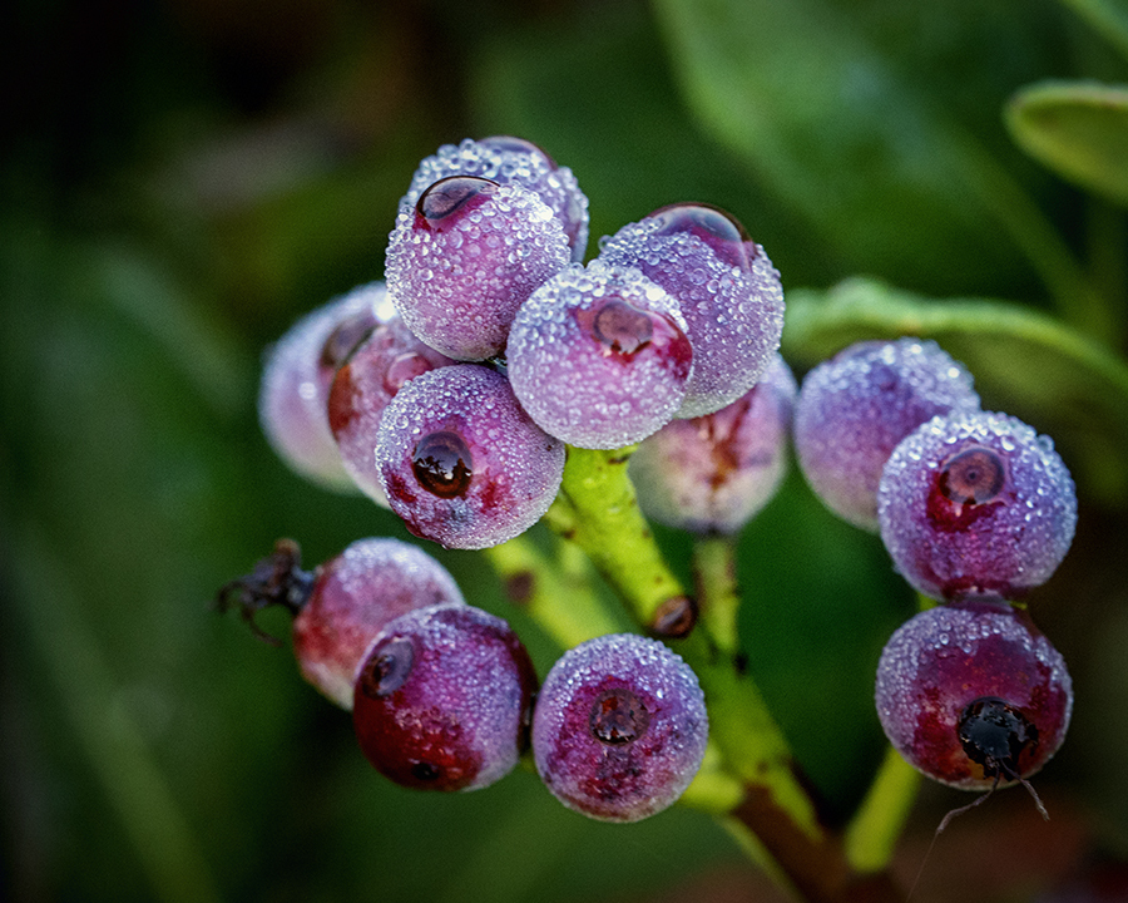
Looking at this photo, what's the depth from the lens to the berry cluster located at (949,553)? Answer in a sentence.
It's roughly 2.6 inches from the lens.
